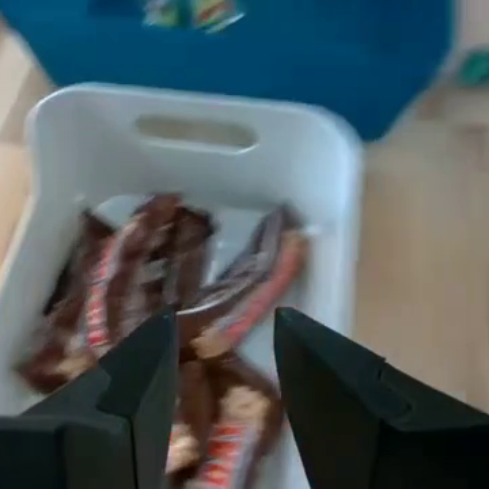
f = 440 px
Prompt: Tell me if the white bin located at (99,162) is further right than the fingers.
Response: no

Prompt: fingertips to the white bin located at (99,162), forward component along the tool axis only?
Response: The white bin located at (99,162) is 0.132 m ahead.

